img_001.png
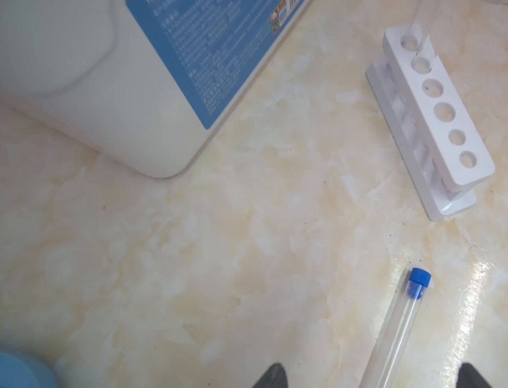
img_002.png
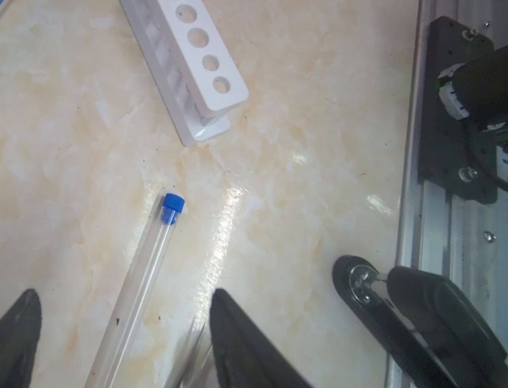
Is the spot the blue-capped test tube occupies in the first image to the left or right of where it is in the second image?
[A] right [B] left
[A]
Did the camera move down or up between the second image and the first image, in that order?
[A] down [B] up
[B]
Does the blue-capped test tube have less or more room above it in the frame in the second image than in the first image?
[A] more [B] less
[B]
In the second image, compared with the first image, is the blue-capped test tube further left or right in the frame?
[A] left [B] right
[A]
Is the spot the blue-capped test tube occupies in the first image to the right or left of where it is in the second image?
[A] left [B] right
[B]
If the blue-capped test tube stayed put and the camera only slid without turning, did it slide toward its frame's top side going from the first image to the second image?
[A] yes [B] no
[B]
